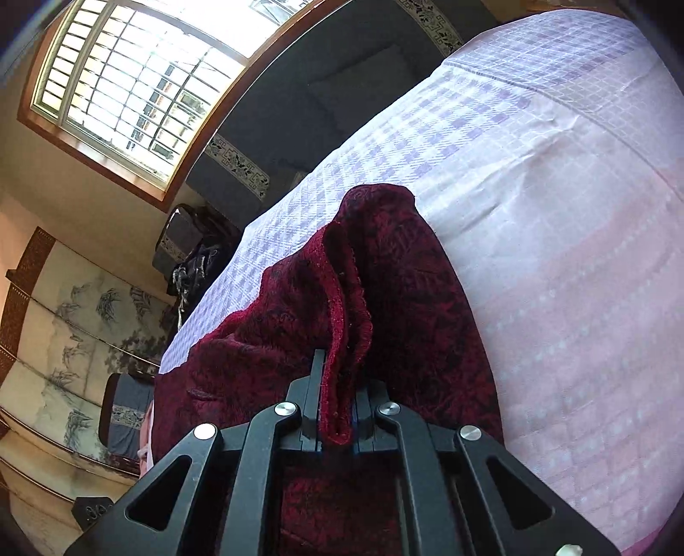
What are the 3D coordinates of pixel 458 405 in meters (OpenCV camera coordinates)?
(0.040, 0.039, 0.076)

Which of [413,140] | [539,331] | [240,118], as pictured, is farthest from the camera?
[240,118]

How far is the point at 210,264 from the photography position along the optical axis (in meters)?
0.943

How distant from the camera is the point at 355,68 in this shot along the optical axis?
2.131ft

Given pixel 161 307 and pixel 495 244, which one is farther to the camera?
pixel 161 307

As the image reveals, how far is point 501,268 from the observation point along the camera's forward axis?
10.4 centimetres

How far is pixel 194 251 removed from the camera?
1.070 m

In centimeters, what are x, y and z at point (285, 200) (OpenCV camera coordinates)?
(-8.1, -13.0, 36.2)

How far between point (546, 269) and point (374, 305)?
0.255ft

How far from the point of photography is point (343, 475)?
0.259 ft

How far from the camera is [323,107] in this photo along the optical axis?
80.1cm

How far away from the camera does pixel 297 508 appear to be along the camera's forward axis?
85 millimetres

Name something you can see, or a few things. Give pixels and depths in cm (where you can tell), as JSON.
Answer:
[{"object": "painted screen", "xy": [63, 320]}, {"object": "garment", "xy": [406, 278], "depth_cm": 9.6}]

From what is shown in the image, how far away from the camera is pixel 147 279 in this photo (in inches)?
65.96

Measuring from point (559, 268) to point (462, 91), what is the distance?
8.19 inches

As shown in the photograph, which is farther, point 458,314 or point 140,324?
point 140,324

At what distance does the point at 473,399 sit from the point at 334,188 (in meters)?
0.243

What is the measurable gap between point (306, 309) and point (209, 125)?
1.353 m
